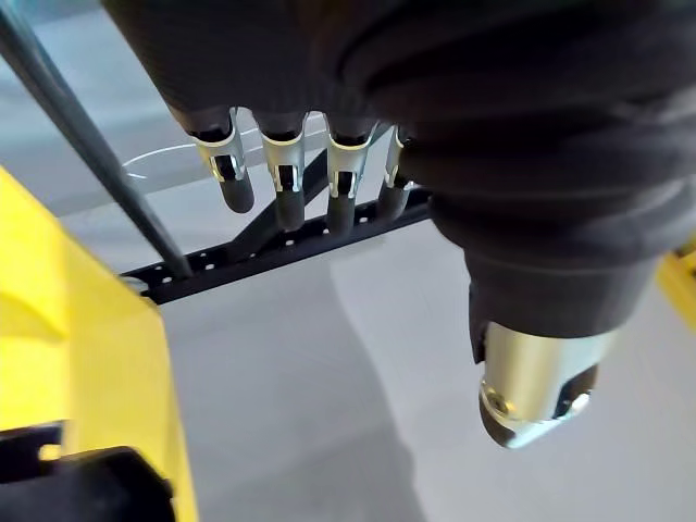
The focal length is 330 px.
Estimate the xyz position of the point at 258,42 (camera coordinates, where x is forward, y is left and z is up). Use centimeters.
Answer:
(7.6, 2.3, 5.3)

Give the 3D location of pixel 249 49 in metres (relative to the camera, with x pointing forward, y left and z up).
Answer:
(0.077, 0.025, 0.052)

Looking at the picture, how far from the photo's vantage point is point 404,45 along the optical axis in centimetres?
7.2

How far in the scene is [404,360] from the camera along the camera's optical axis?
67.7cm

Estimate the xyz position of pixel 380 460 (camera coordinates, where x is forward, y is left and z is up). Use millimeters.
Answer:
(594, -43, -341)

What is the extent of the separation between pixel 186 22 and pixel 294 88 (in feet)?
0.089

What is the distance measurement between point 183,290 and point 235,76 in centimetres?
40.5

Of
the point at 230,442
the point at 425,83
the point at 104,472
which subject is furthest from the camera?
the point at 230,442

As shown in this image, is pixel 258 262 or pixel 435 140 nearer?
pixel 435 140

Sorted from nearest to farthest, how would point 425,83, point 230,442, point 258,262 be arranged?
point 425,83 < point 258,262 < point 230,442

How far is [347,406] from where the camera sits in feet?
2.064

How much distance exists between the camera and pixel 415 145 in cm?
10.2

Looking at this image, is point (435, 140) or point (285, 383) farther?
point (285, 383)

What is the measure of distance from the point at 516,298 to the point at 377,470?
0.552m

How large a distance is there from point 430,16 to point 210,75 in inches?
2.28

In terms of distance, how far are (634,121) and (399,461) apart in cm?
63.6

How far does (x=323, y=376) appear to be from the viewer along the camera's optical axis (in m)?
0.648

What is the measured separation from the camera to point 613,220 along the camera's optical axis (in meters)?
0.111

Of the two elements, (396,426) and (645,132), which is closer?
(645,132)

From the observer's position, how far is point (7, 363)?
146mm

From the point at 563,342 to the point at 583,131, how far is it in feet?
0.349

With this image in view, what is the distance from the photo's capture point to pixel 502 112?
3.72 inches

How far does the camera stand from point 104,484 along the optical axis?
0.502ft
